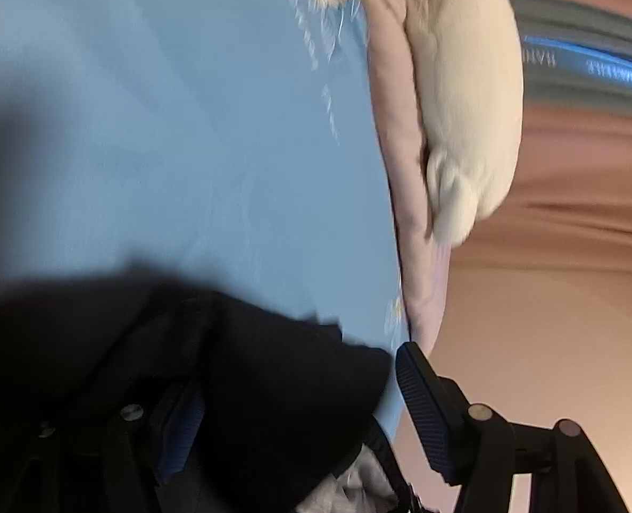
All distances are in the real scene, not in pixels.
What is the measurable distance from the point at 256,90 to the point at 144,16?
0.281ft

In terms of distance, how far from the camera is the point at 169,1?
0.099 m

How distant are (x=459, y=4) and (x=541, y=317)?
1342 mm

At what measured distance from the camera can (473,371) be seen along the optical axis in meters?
1.141

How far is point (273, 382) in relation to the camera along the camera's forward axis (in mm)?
110

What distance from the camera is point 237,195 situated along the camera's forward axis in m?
0.164

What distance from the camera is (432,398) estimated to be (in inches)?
3.18

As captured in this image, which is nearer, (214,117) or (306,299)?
(214,117)

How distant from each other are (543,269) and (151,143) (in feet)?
5.537

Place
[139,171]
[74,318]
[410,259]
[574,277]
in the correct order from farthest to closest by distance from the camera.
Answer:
[574,277], [410,259], [139,171], [74,318]

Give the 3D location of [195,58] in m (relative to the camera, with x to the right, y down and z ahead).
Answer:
(-0.055, -0.092, 0.122)

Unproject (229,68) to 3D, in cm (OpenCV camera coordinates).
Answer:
(-4.5, -9.8, 14.4)

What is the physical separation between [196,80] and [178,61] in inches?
0.53

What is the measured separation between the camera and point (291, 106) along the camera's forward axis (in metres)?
0.209

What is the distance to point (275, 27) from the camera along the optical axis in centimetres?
17.9

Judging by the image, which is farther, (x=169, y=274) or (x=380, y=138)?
(x=380, y=138)

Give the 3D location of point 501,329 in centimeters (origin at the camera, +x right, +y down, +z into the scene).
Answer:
(80.4, 31.4, 121.6)

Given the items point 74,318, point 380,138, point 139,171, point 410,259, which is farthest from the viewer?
point 410,259

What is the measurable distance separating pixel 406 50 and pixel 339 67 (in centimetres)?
13.6

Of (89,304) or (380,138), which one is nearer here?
(89,304)

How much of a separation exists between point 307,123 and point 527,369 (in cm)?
131.6

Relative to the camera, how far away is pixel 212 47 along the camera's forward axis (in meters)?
0.131

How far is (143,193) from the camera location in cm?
11.0
